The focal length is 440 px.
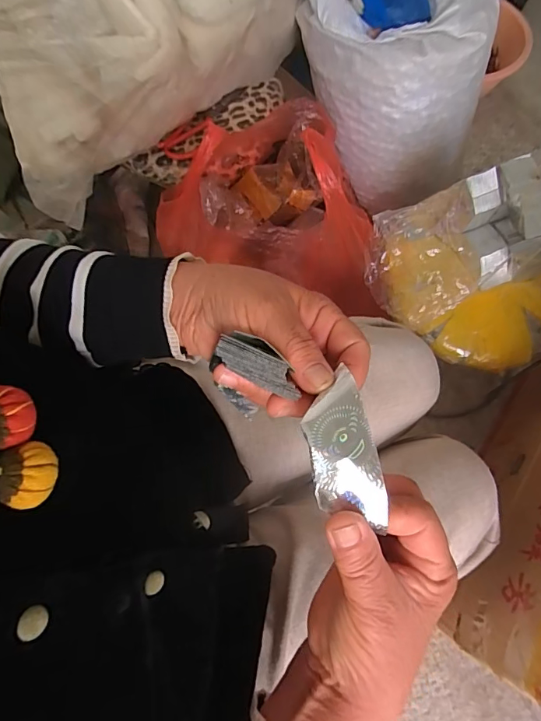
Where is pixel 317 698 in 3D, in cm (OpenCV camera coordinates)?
(2.7, 18.1, 24.2)

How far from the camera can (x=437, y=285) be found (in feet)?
1.676

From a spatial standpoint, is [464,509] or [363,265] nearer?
[464,509]

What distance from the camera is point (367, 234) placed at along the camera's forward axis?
1.892 ft

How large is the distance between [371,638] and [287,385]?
0.131 m

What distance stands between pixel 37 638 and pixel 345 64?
29.53 inches

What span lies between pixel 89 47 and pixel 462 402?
0.845 m

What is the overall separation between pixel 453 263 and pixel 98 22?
485 millimetres

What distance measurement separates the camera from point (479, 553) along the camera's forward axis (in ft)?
1.404

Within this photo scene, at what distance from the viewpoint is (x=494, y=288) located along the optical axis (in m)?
0.589

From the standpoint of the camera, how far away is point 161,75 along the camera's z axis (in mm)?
527

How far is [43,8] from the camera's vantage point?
497 millimetres

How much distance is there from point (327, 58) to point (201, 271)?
1.868 ft

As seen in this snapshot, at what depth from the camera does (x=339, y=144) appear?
0.748m

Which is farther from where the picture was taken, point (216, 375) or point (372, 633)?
point (216, 375)

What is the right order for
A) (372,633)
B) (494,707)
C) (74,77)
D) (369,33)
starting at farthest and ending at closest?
(494,707) > (369,33) > (74,77) > (372,633)

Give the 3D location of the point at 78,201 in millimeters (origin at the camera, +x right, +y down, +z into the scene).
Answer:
(-307, -260, 736)

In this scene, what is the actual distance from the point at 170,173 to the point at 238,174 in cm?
11.4

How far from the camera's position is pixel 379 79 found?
2.034ft

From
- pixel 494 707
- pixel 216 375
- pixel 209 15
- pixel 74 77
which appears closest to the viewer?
pixel 216 375

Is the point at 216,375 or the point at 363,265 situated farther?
the point at 363,265

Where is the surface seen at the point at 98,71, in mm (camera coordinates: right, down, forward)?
(-203, -349, 535)

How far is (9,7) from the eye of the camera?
0.532 meters
